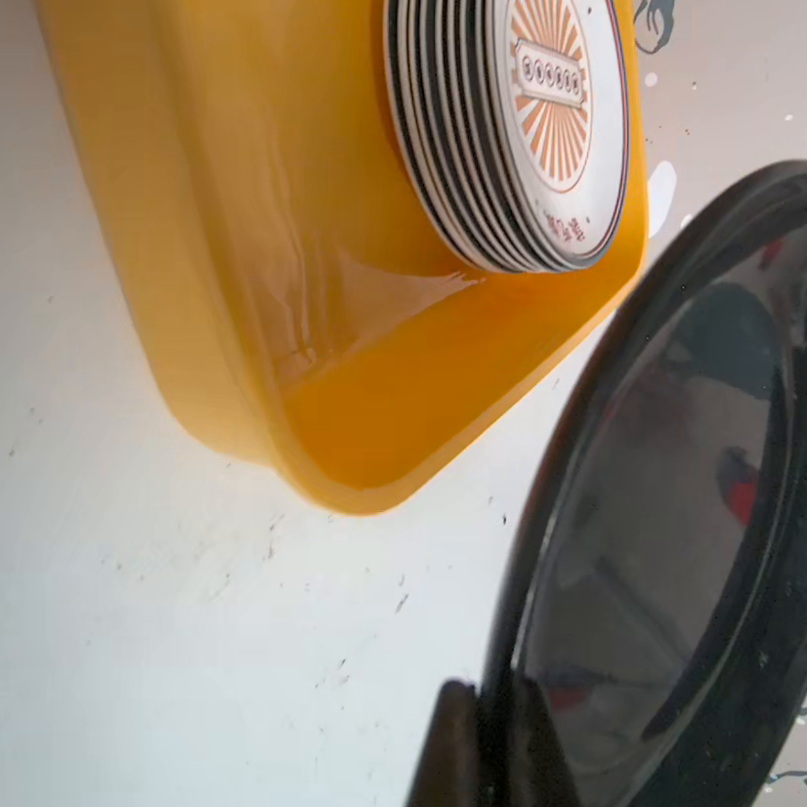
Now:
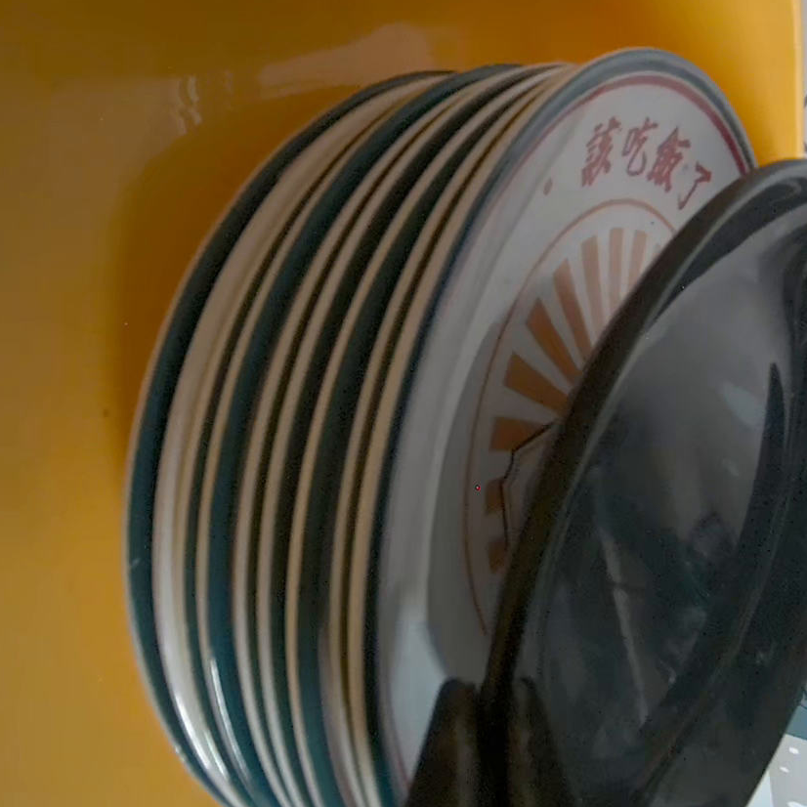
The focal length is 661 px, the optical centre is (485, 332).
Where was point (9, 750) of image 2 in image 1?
[331, 105]
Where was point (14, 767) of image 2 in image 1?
[332, 113]
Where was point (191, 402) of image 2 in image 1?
out of view
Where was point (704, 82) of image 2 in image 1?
out of view
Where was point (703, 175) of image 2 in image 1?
out of view
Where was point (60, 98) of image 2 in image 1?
out of view
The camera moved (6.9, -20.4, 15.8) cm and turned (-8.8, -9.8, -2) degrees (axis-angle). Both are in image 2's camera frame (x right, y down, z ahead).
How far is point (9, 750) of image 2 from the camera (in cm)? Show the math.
Match in image 1: (331, 105)
Lens distortion: small, but non-square pixels can throw off triangulation
Depth ≈ 11.6 cm
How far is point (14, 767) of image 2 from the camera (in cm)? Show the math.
Match in image 1: (332, 113)
Lens distortion: small, but non-square pixels can throw off triangulation
Depth ≈ 11.6 cm
